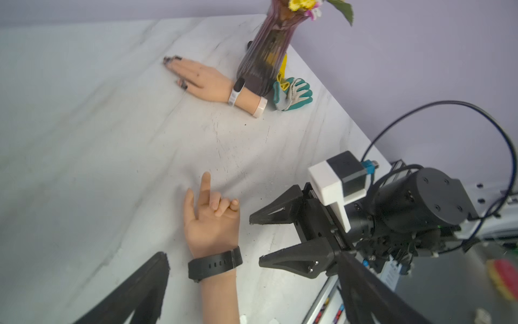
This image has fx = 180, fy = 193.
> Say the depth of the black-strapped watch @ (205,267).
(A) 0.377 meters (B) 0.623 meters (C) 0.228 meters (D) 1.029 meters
(C) 0.228 meters
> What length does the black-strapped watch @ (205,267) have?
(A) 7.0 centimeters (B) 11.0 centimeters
(A) 7.0 centimeters
